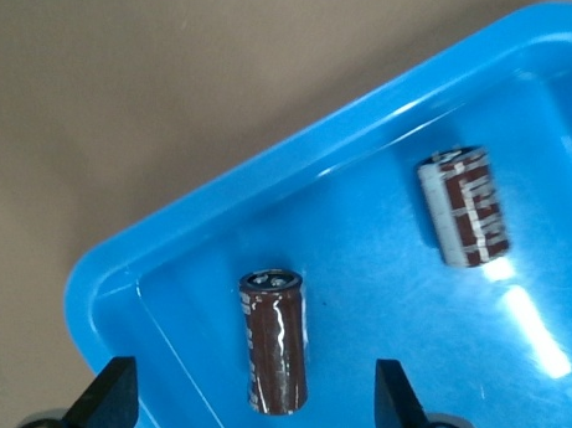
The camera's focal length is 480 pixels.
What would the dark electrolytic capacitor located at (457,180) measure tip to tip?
Approximately 49 mm

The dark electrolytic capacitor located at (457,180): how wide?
Approximately 26 mm

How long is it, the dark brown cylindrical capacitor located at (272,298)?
Approximately 66 mm

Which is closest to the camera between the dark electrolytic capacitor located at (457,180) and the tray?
The dark electrolytic capacitor

